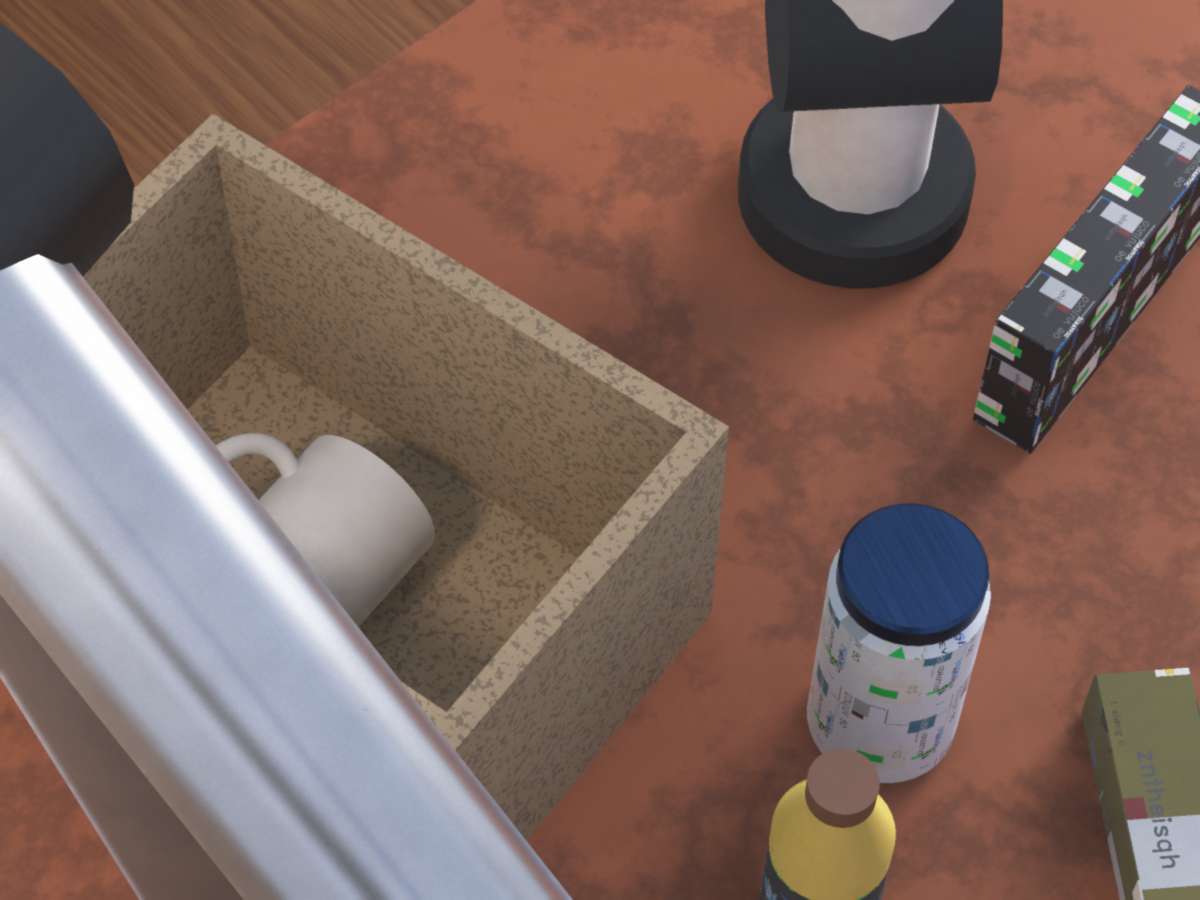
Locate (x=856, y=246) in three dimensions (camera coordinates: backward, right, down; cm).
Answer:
(-142.8, 13.5, -10.7)

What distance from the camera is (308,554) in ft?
4.178

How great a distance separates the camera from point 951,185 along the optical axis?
4.761ft

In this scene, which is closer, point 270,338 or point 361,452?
point 361,452

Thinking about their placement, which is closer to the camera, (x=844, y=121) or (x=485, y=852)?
(x=485, y=852)

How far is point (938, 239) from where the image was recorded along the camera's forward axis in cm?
144.0

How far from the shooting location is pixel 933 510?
1.206 meters

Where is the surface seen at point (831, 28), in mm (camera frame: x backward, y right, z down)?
(-1315, 112, -204)

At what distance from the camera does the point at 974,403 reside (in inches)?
55.81

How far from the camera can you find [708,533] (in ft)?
4.157

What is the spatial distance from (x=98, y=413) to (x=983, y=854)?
2.227 feet

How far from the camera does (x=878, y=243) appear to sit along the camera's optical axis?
1430 millimetres

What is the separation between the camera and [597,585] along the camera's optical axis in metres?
1.163

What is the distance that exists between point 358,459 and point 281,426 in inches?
4.48

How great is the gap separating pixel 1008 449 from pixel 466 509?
282 mm

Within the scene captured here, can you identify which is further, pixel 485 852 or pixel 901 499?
pixel 901 499

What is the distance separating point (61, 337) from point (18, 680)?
0.169m

